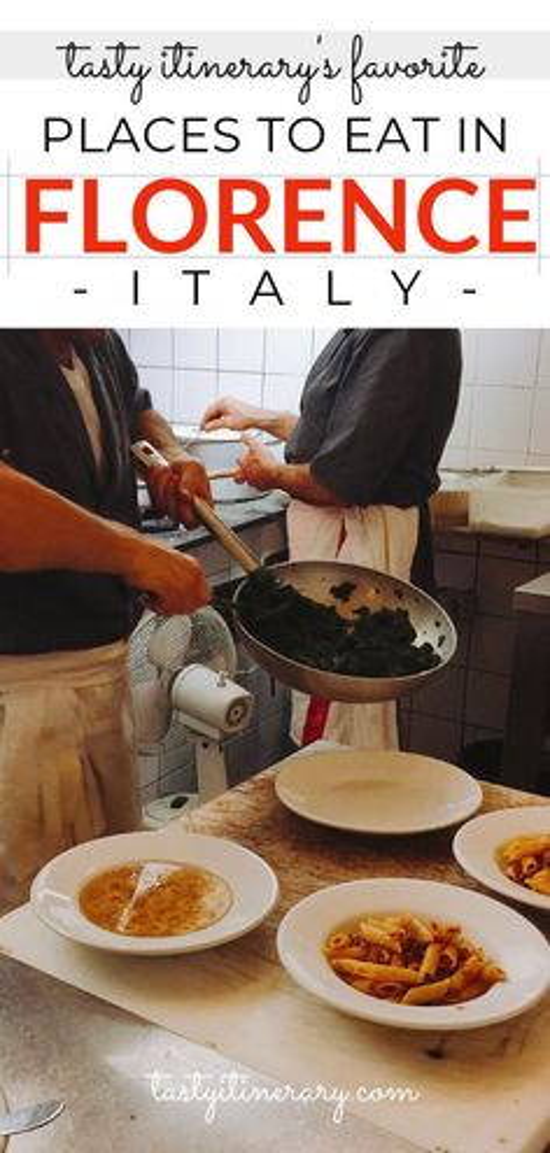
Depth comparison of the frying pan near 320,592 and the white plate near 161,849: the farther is the frying pan.
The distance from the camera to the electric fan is 2.8 m.
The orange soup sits 1.9 m from the camera.
